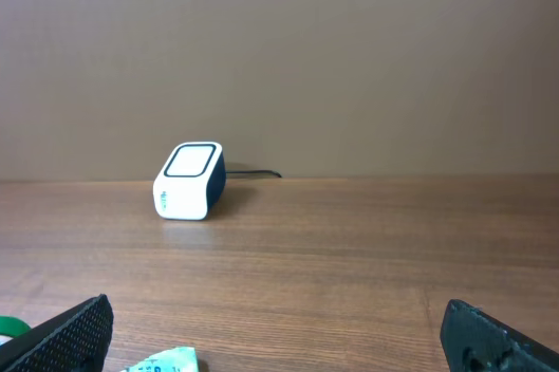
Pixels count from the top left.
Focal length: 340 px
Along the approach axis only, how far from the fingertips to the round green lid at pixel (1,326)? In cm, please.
13.0
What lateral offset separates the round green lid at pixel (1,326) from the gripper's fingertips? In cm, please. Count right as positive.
-22.3
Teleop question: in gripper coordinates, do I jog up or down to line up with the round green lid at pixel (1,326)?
down
